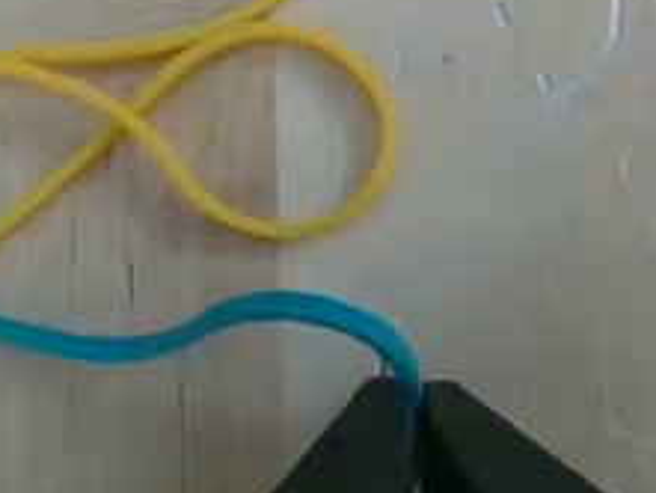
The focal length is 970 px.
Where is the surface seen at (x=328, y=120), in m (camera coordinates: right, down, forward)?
(0.000, -0.016, 0.126)

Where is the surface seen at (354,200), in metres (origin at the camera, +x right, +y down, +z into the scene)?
(0.003, -0.006, 0.123)

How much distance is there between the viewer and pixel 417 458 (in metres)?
0.094

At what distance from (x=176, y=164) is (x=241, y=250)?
0.014 metres

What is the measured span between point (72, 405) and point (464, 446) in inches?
2.17

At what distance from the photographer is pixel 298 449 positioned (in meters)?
0.118

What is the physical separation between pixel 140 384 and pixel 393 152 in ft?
0.142

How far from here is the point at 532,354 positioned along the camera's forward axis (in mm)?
118

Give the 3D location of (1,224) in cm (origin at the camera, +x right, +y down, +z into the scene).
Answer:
(-4.2, -0.3, 12.4)

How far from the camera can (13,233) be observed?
0.125m

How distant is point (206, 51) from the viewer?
0.418 ft

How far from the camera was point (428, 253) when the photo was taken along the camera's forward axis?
0.400 feet

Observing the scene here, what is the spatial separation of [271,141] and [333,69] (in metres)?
0.013

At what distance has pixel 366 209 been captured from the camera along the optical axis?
4.83 inches

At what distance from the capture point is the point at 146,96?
5.02 inches

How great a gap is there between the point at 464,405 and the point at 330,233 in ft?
0.110

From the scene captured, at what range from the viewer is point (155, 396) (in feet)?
0.395

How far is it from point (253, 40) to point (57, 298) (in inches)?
1.65
